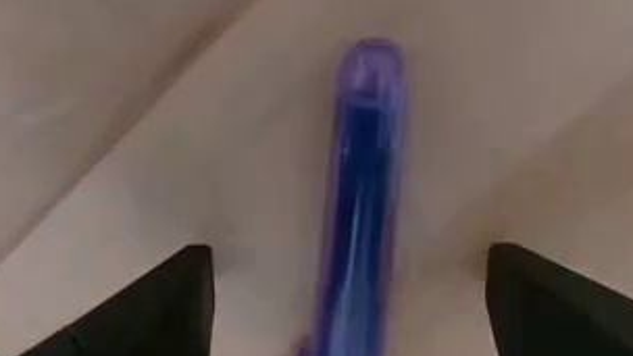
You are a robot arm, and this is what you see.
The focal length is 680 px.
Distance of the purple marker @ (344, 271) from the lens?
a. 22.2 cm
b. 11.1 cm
b.
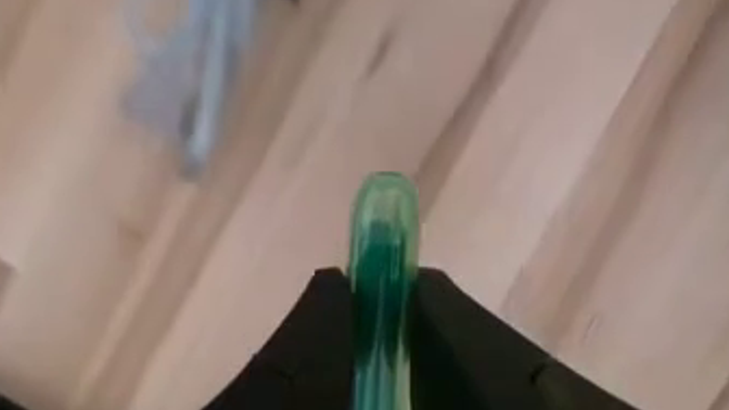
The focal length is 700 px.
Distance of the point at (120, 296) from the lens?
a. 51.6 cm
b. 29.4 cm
b.
